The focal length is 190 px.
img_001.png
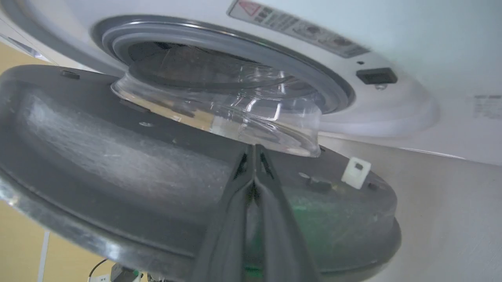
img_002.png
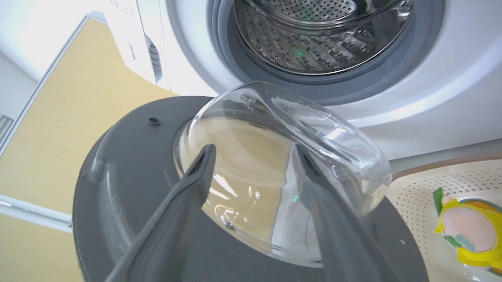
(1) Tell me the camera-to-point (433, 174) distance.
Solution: 391 mm
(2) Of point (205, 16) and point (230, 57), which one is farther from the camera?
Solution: Point (230, 57)
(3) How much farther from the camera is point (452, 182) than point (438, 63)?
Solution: 123 mm
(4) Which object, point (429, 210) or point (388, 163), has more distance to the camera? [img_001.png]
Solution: Point (388, 163)
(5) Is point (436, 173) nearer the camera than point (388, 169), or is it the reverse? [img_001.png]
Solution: Point (436, 173)
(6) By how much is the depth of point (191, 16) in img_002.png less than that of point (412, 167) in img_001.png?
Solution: 184 mm
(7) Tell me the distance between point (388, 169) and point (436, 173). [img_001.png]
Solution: 100 mm
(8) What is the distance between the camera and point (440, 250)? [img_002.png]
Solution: 404 mm
